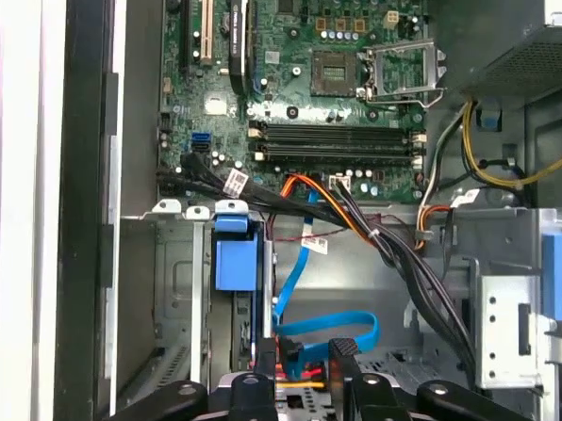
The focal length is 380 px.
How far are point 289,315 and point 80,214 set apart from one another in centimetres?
22.9

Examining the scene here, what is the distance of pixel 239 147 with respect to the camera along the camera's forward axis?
341 mm

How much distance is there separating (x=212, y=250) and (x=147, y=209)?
0.12m

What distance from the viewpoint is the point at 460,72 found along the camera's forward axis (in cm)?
30.4

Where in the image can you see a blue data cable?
(330,320)

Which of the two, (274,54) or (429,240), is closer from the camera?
(429,240)

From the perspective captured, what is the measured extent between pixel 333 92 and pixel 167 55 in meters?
0.16

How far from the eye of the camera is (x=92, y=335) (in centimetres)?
17.8

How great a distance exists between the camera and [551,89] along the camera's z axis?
0.31 meters

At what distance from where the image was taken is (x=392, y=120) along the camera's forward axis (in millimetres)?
351

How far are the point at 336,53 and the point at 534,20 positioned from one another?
16.4 cm

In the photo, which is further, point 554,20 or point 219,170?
point 219,170

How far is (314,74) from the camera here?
1.135 feet

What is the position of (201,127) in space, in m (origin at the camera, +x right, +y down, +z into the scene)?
(-0.072, -0.075, 0.340)

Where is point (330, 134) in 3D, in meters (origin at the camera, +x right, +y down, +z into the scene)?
(0.045, -0.069, 0.338)

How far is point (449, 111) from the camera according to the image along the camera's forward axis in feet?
1.19

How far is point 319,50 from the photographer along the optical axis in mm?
348
